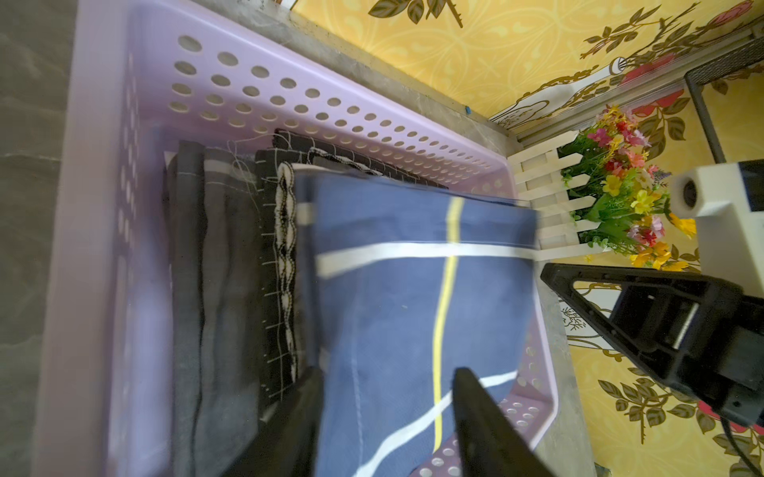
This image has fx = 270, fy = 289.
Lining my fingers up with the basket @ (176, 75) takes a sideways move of 10.1 cm left.
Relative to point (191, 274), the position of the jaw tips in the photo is lower.
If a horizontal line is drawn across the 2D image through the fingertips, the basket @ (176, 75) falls above it.
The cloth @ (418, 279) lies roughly 6.1 cm from the fingertips.
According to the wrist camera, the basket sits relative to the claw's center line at 9.3 cm up.
